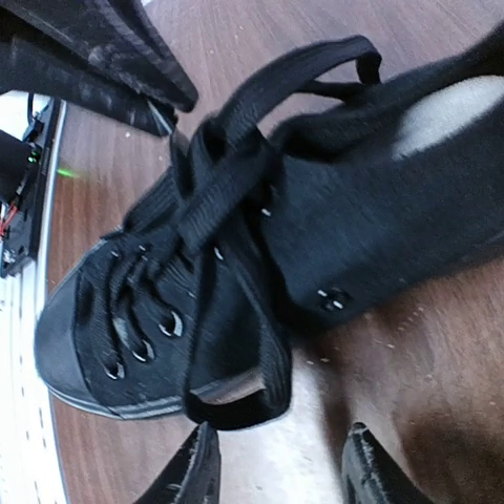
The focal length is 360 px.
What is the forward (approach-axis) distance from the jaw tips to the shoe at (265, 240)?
1.6 cm in the pointing direction.
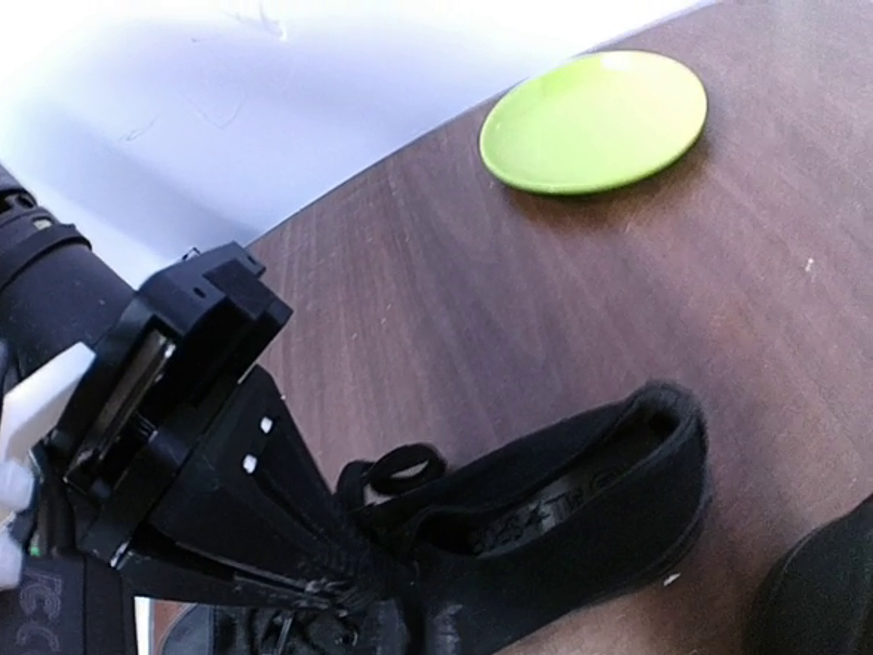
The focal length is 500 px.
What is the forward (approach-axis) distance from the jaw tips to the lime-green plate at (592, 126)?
26.1 cm in the pointing direction.
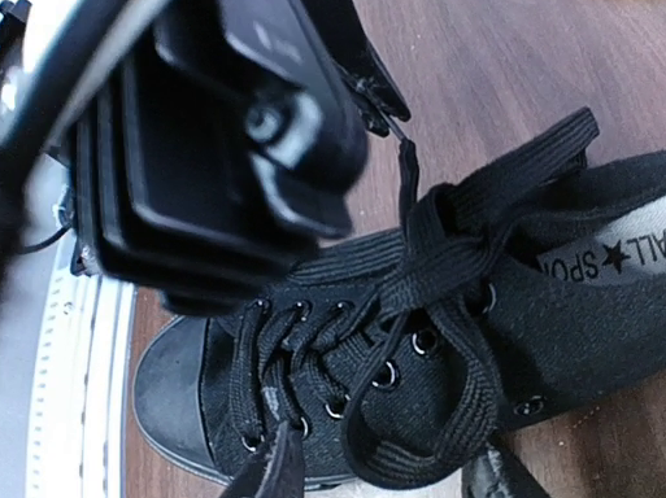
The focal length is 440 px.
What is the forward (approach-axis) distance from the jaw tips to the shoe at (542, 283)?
1.4 cm in the pointing direction.
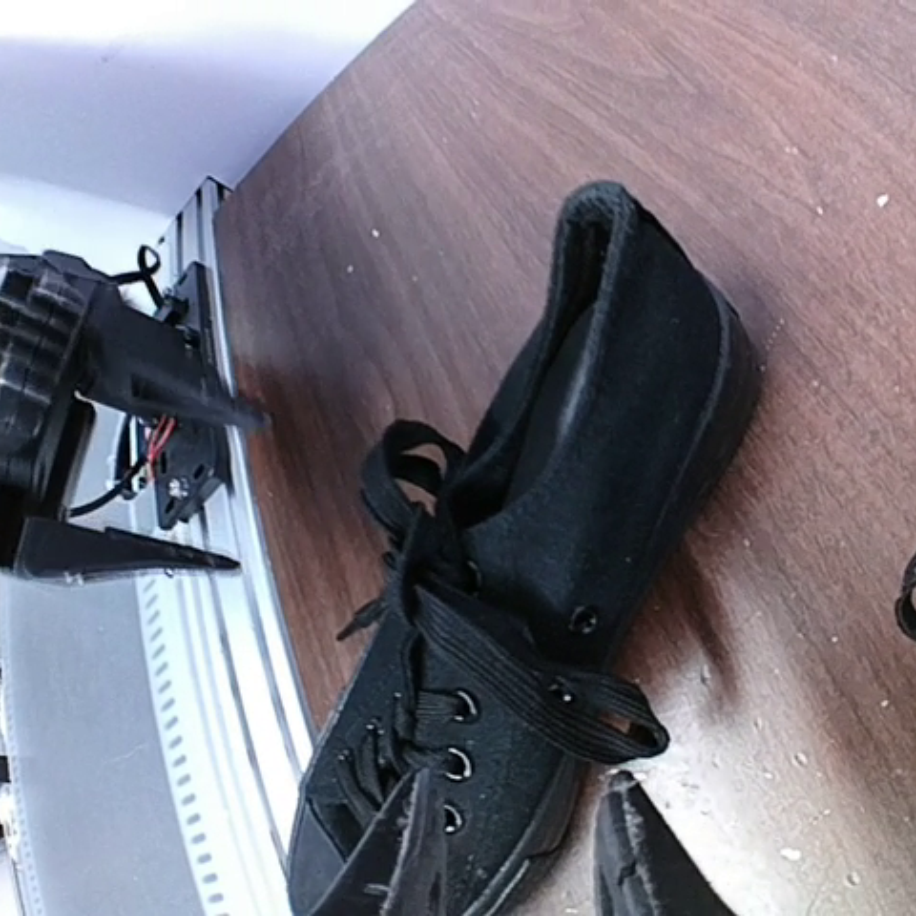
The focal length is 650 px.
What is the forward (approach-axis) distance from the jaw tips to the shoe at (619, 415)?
7.4 cm in the pointing direction.
